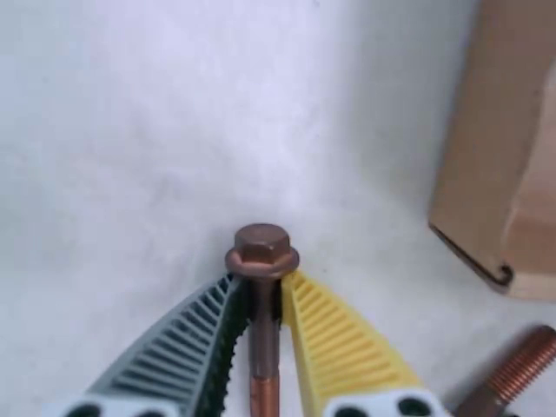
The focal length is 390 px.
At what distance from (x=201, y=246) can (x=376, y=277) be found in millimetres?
59

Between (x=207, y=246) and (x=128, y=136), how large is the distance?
0.042m

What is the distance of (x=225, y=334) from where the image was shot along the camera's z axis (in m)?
0.098

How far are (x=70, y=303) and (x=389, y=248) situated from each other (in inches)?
4.23

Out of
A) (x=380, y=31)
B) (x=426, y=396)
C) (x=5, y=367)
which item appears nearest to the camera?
(x=426, y=396)

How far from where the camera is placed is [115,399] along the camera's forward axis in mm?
77

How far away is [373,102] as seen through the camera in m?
0.119

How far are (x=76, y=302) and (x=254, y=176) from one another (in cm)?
7.3

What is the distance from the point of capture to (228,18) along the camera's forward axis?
11.5 cm

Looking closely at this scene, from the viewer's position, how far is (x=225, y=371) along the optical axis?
9.3 cm

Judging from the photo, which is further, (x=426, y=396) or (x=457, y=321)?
(x=457, y=321)

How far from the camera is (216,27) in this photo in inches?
4.53

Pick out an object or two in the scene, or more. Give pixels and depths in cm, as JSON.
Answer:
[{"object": "bolt", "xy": [263, 256], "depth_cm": 11.1}]

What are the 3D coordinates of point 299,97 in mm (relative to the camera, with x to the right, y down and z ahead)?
(6, -34, 119)

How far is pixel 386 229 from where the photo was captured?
126 millimetres

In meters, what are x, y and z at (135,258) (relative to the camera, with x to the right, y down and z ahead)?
(-0.047, 0.016, 0.129)

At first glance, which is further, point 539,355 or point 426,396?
point 539,355

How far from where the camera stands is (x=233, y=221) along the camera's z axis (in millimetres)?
126
